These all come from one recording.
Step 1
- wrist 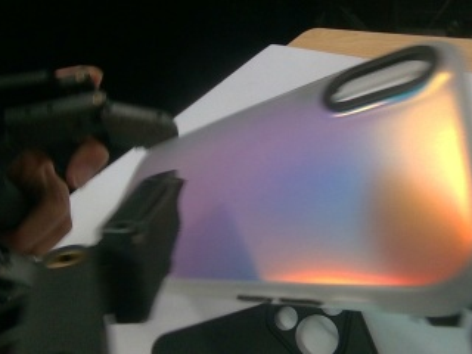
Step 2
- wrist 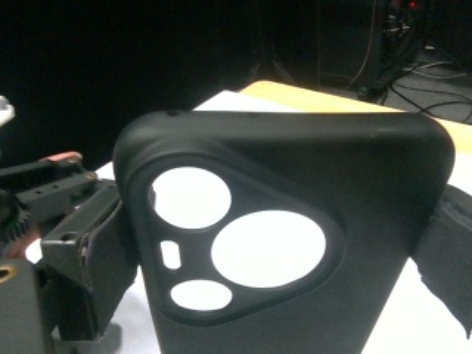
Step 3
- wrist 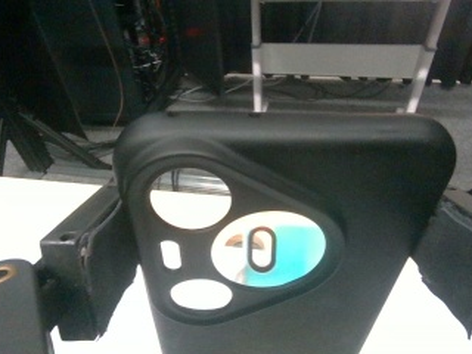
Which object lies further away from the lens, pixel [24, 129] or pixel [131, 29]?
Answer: pixel [131, 29]
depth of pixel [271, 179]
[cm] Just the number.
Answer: 7.1
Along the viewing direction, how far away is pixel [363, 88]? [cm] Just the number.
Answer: 189.8
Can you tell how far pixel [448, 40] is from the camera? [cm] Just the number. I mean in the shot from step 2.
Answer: 158.6
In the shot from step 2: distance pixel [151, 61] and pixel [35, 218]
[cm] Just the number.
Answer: 104.5
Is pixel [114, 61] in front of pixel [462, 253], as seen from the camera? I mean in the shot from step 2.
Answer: nope
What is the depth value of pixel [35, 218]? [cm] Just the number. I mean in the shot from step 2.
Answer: 18.8
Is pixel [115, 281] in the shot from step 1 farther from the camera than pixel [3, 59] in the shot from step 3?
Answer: nope
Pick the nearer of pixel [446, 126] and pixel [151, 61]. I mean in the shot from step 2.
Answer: pixel [446, 126]
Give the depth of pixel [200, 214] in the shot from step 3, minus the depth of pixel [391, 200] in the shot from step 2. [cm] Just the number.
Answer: 35.0
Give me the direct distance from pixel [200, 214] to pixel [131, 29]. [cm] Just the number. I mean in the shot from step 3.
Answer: 158.9
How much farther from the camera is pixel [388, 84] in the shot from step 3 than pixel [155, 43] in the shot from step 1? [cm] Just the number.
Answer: 92.5
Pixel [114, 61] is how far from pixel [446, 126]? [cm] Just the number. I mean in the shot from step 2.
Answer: 92.5
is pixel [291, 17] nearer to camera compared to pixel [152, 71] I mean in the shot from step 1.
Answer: nope
